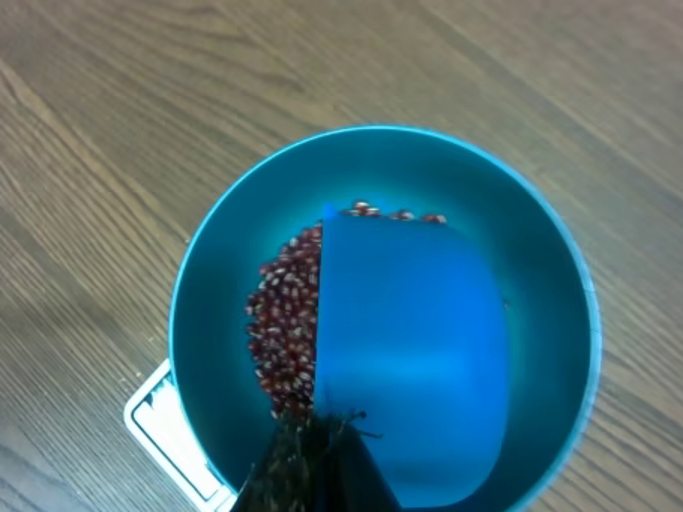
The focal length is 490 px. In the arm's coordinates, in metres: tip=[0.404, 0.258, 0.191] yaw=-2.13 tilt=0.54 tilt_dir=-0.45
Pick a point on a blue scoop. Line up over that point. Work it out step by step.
Blue scoop: at (412, 328)
Where the gripper would land: (350, 362)
Gap right in the picture ≈ 0.017 m
Gap up in the picture ≈ 0.024 m
Picture right, in the arm's axes = (cos(yaw), sin(yaw)) = (cos(-2.13), sin(-2.13)) = (-0.531, -0.848)
Picture up, in the arm's axes = (-sin(yaw), cos(yaw)) = (0.848, -0.531)
Move = gap right × picture right + gap up × picture up = 0.017 × (-0.531, -0.848) + 0.024 × (0.848, -0.531) = (0.011, -0.027) m
Target = tip + move = (0.404, 0.258) + (0.011, -0.027) = (0.415, 0.231) m
Distance to move = √(0.011² + (-0.027)²) = 0.029 m
Lined up to begin with (within 0.02 m)? 0.029 ≥ 0.02, so no
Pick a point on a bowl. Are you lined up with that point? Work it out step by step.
Bowl: at (395, 165)
Where the gripper would land: (350, 362)
Gap right in the picture ≈ 0.022 m
Gap up in the picture ≈ 0.095 m
Picture right, in the arm's axes = (cos(yaw), sin(yaw)) = (cos(-2.13), sin(-2.13)) = (-0.531, -0.848)
Picture up, in the arm's axes = (-sin(yaw), cos(yaw)) = (0.848, -0.531)
Move = gap right × picture right + gap up × picture up = 0.022 × (-0.531, -0.848) + 0.095 × (0.848, -0.531) = (0.069, -0.069) m
Target = tip + move = (0.404, 0.258) + (0.069, -0.069) = (0.473, 0.189) m
Distance to move = √(0.069² + (-0.069)²) = 0.098 m
Lined up (within 0.02 m)? 0.098 ≥ 0.02, so no
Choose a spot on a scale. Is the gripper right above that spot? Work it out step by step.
Scale: at (155, 418)
Where the gripper would land: (350, 362)
Gap right in the picture ≈ -0.112 m
Gap up in the picture ≈ -0.032 m
Picture right, in the arm's axes = (cos(yaw), sin(yaw)) = (cos(-2.13), sin(-2.13)) = (-0.531, -0.848)
Picture up, in the arm's axes = (-sin(yaw), cos(yaw)) = (0.848, -0.531)
Move = gap right × picture right + gap up × picture up = -0.112 × (-0.531, -0.848) + (-0.032) × (0.848, -0.531) = (0.032, 0.112) m
Target = tip + move = (0.404, 0.258) + (0.032, 0.112) = (0.436, 0.370) m
Distance to move = √(0.032² + 0.112²) = 0.116 m
Lined up (within 0.02 m)? 0.116 ≥ 0.02, so no
